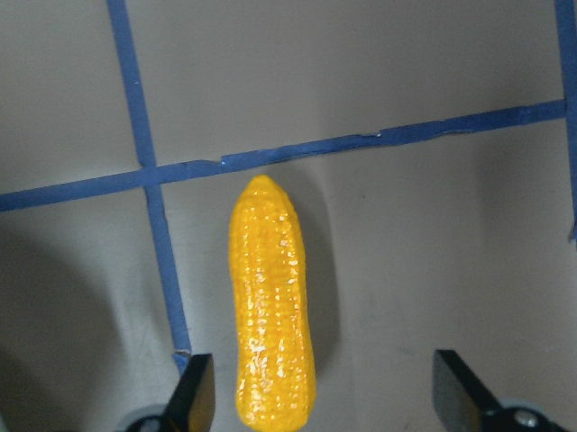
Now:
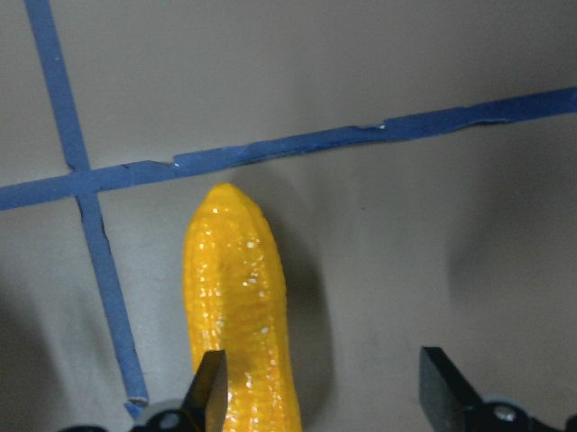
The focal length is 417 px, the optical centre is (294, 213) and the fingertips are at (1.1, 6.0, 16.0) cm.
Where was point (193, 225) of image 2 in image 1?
[239, 204]
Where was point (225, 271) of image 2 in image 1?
[263, 237]
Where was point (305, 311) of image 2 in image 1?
[319, 277]
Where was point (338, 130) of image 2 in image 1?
[346, 137]
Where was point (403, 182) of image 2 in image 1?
[393, 177]
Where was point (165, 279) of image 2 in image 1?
[210, 252]
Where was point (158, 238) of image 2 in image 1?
[206, 220]
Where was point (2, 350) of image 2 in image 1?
[74, 311]
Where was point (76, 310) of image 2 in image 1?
[137, 278]
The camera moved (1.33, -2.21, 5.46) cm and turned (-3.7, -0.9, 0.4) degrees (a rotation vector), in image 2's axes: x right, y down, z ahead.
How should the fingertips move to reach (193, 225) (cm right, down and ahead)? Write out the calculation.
Match in image 1: (239, 204)
Lens distortion: small
With the camera's turn undone = (239, 204) rotated by (3.7, 0.9, -0.4) degrees = (245, 177)
Disparity in x = 245 - 193 = 52 px
Pixels from centre = 245 - 294 = -49 px
Depth = (focal length · move right - pixels from centre · move ahead) / disparity = (417 · 1.33 - (-49) · 5.46) / 52 = (554.61 - (-267.54)) / 52 = 822.15 / 52 = 15.8 cm
Right of the camera = (x - centre x) · depth / focal length = (193 - 294) · 15.8 / 417 = -3.8 cm
Down from the camera = (y - centre y) · depth / focal length = (225 - 213) · 15.8 / 417 = 0.5 cm
From the fingertips = (right, down, depth) - fingertips = (-3.8, 0.5, 15.8) - (1.1, 6.0, 16.0) = (-4.9, -5.5, -0.2) cm
If I closed now, would that point be between the fingertips? no
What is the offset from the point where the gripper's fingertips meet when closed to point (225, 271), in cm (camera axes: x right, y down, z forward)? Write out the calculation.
Match in image 1: (263, 237)
Lens distortion: small
With the camera's turn undone = (263, 237) rotated by (3.7, 0.9, -0.4) degrees = (270, 210)
Disparity in y = 210 - 271 = -61 px
Pixels from centre = 210 - 213 = -3 px
Depth = (focal length · move down - pixels from centre · move ahead) / disparity = (417 · (-2.21) - (-3) · 5.46) / (-61) = (-921.57 - (-16.38)) / (-61) = -905.19 / (-61) = 14.8 cm
Right of the camera = (x - centre x) · depth / focal length = (225 - 294) · 14.8 / 417 = -2.4 cm
Down from the camera = (y - centre y) · depth / focal length = (271 - 213) · 14.8 / 417 = 2.1 cm
From the fingertips = (right, down, depth) - fingertips = (-2.4, 2.1, 14.8) - (1.1, 6.0, 16.0) = (-3.5, -3.9, -1.2) cm
If I closed now, would that point be between the fingertips? no
